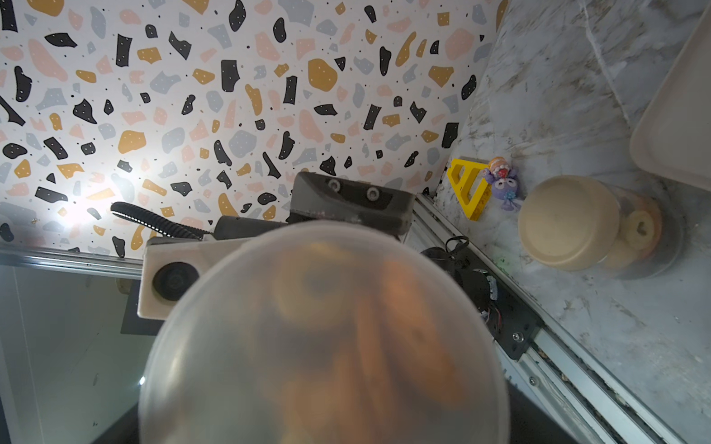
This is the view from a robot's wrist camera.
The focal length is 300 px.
**Question:** Measure the cream lid at 568,224 to the small purple toy at 502,184, straight line. No need to be exact.
**Answer:** 21 centimeters

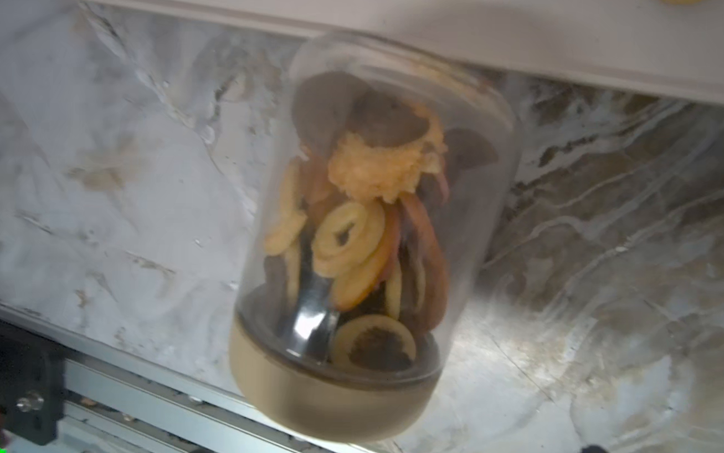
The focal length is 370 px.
**Question:** Measure point 138,225 to point 572,269, straight line. No need to be exact.
**Answer:** 24 centimeters

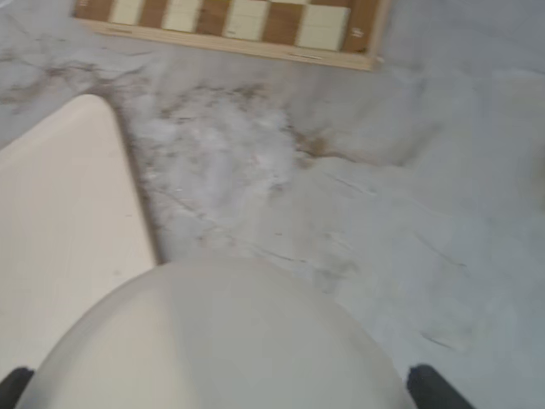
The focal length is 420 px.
**Question:** Measure point 488,352 to point 427,40, straight line. No need to be exact.
**Answer:** 16 centimeters

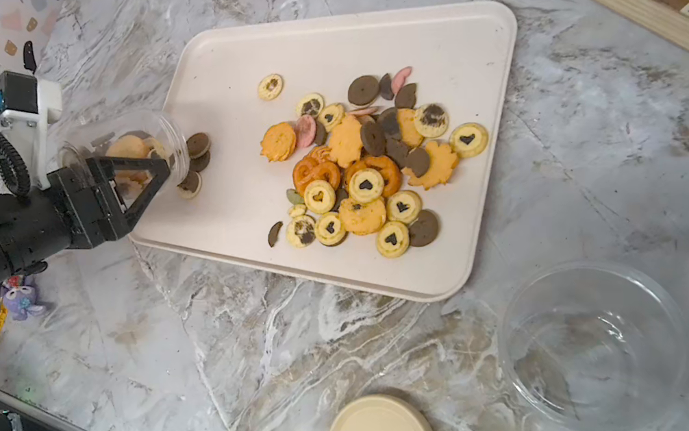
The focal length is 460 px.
**Question:** Measure the cookies at 363,161 to the tabletop at 256,347, straight line. No need to be exact.
**Answer:** 19 centimeters

